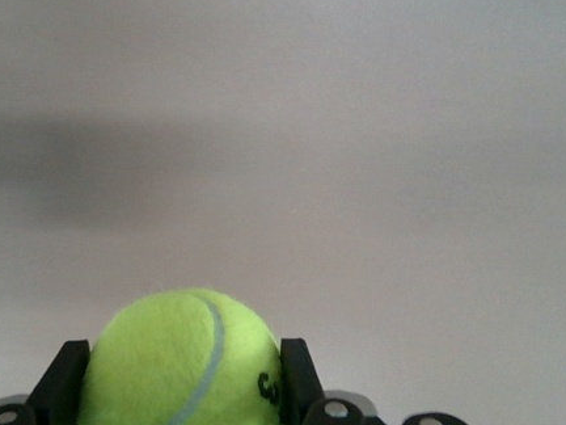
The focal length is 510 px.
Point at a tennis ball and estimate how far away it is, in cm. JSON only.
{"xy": [181, 392], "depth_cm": 12.5}
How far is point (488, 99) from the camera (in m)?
0.32
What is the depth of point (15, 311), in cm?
39.4
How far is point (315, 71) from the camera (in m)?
0.31
